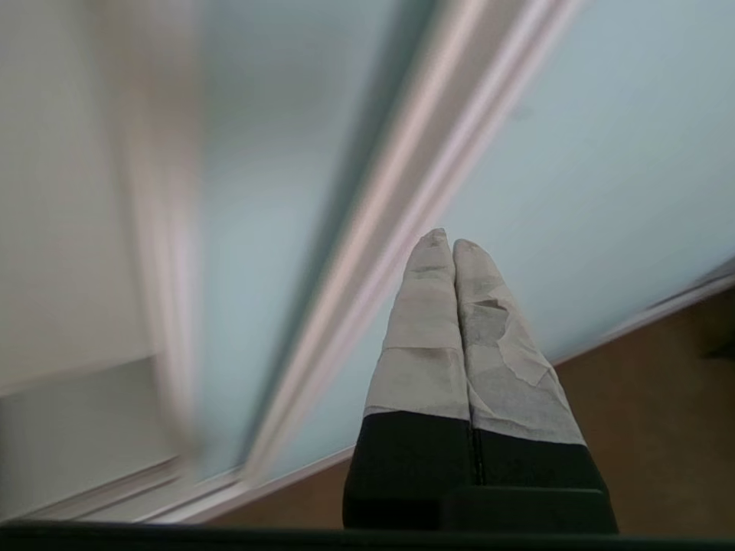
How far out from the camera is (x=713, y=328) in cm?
152.0

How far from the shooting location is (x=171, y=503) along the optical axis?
770 mm

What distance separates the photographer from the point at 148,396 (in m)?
0.82

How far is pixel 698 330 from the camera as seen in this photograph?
1499 mm

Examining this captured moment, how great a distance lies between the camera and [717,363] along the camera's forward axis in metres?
1.45

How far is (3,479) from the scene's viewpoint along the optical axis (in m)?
0.71

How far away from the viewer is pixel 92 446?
0.77 m

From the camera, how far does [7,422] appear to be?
739mm

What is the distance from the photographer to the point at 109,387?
816 millimetres
